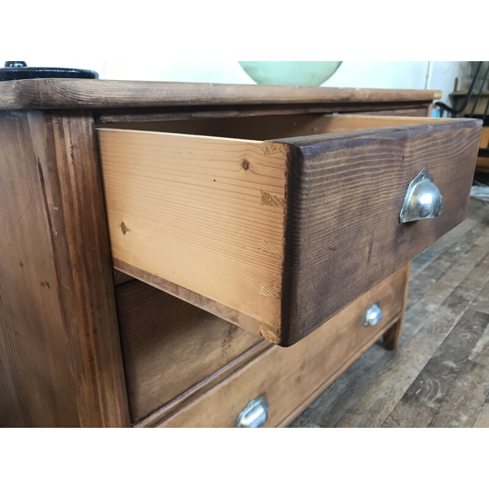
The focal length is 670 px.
> So how far is the green glass globe at <290, 72> from the lower drawer at <296, 365>?
Around 0.70 metres
